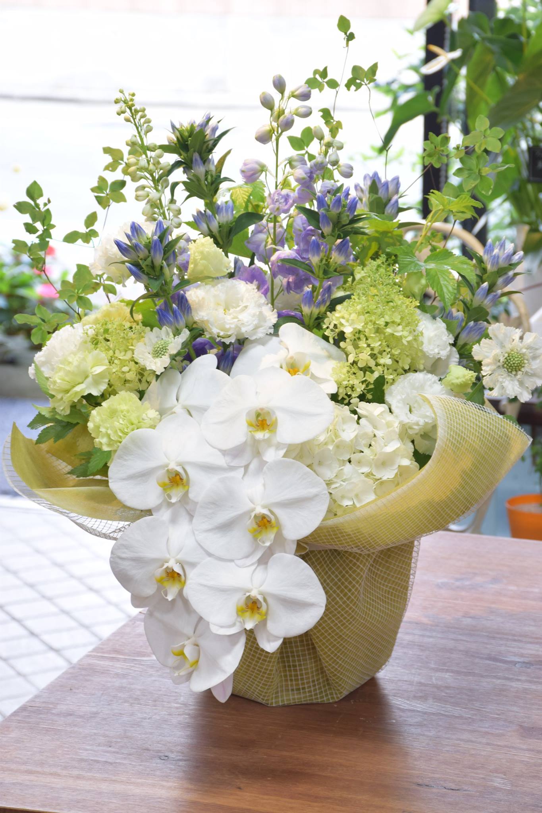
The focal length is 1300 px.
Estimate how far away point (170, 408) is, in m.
1.008
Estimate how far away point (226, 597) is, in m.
0.950
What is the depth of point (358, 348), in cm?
102.2
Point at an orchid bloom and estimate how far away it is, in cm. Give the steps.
Pixel: (258, 598)
Opposite edges: (187, 591), (325, 604)
Apparent size = sqrt((325 - 187)**2 + (604 - 591)**2) = 139 px
True size ~ 10.2 cm
Distance from the camera = focal length * true size / apparent size = 1300 * 10.2 / 139 = 95.4 cm
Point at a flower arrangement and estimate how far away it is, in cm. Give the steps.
Pixel: (270, 397)
Opposite edges: (260, 699), (343, 21)
Apparent size = sqrt((343 - 260)**2 + (699 - 21)**2) = 683 px
True size ~ 53.7 cm
Distance from the camera = focal length * true size / apparent size = 1300 * 53.7 / 683 = 102.2 cm
